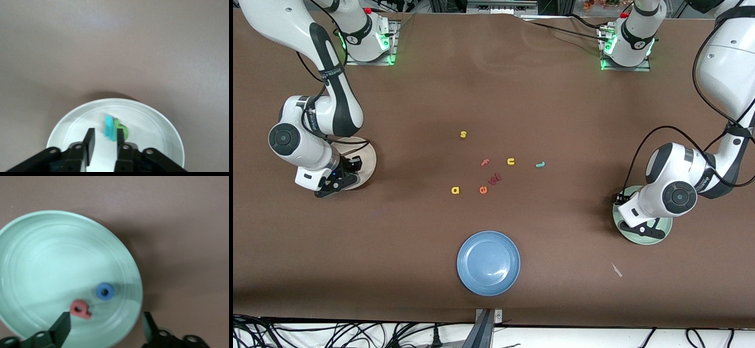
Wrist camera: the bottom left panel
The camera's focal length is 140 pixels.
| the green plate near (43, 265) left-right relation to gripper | Left. |
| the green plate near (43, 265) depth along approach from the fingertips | 2.4 centimetres. |
